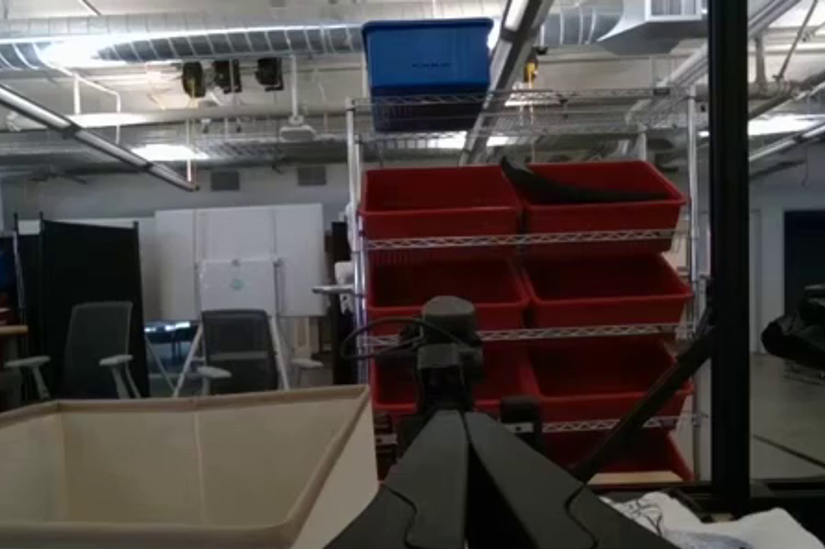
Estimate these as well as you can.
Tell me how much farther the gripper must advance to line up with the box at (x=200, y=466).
32.4 cm.

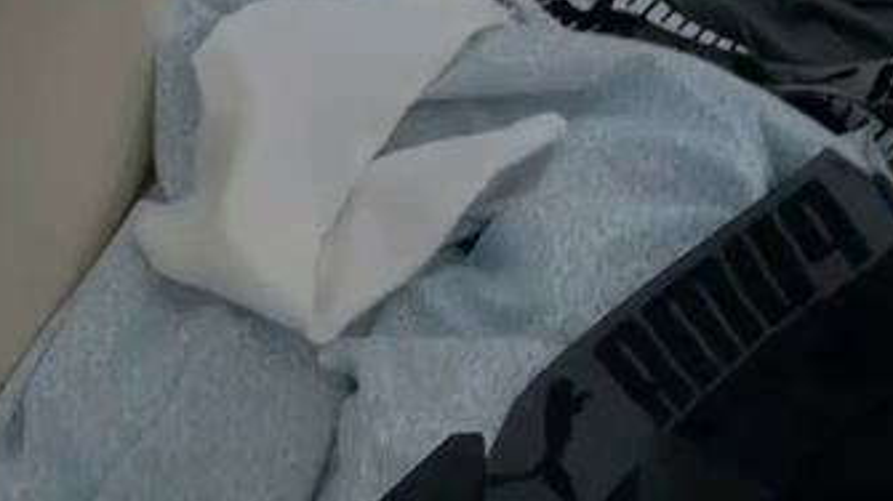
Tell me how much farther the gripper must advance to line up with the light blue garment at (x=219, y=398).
14.1 cm.

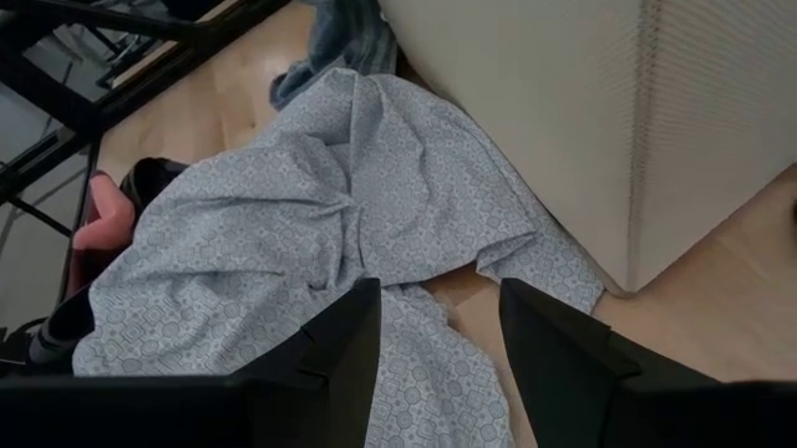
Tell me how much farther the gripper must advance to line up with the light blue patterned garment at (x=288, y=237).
11.4 cm.

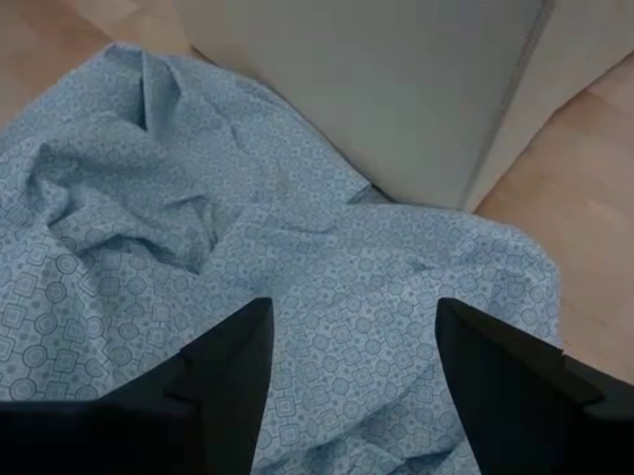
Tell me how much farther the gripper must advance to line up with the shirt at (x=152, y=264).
8.6 cm.

